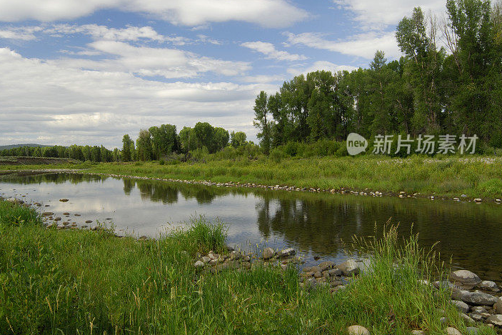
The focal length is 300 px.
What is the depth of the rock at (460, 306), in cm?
522.3
